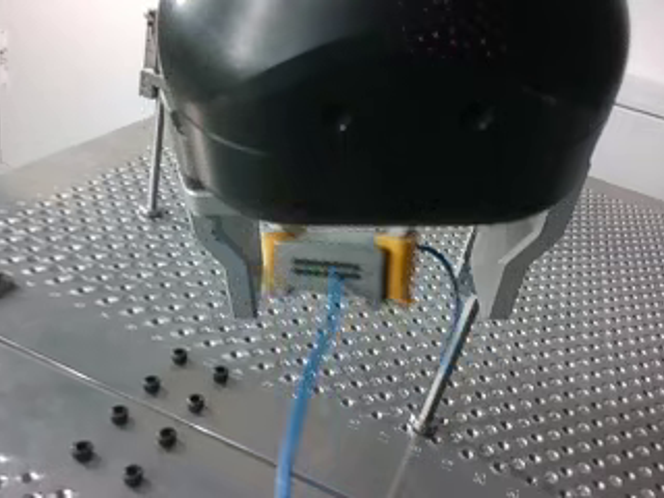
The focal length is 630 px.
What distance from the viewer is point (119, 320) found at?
42.2 cm

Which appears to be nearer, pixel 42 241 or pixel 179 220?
pixel 42 241

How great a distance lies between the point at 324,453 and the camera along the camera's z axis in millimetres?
360

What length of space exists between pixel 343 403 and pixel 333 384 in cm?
1.5

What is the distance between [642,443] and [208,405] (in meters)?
0.293

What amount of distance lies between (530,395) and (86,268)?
0.335 meters

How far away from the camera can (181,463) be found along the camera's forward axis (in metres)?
0.331

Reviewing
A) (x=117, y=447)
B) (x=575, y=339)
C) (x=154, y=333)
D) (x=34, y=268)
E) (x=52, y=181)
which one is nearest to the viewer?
(x=117, y=447)

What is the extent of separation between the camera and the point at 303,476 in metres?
0.343

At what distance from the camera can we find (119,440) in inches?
13.17

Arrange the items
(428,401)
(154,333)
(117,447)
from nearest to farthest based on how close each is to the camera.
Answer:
(117,447)
(428,401)
(154,333)

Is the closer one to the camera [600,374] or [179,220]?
[600,374]

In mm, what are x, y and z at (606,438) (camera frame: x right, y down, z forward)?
(185, 128, 426)

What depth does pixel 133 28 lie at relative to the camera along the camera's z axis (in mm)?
1591

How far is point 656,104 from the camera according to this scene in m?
1.206

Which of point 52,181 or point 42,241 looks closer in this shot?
point 42,241

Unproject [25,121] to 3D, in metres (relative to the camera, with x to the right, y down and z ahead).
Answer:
(-0.884, -0.368, 1.828)

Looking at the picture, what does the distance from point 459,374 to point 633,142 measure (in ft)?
3.226

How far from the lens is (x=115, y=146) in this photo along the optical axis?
0.658 m

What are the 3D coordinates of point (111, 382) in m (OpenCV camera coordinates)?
(-0.131, 0.079, 0.371)

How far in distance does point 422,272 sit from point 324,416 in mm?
219

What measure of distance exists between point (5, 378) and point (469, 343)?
0.322m

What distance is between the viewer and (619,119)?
49.06 inches
